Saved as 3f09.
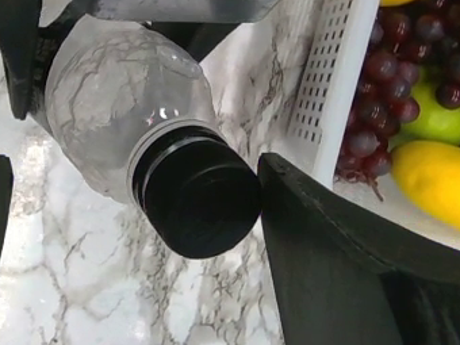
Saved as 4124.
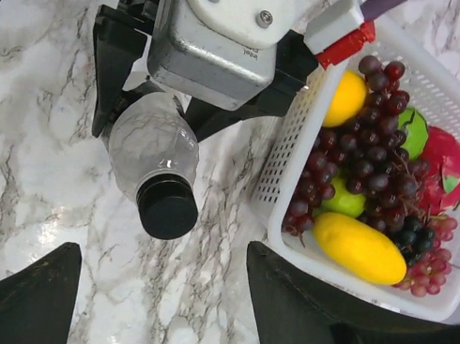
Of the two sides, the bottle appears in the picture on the left.
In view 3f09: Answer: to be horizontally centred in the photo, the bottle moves right.
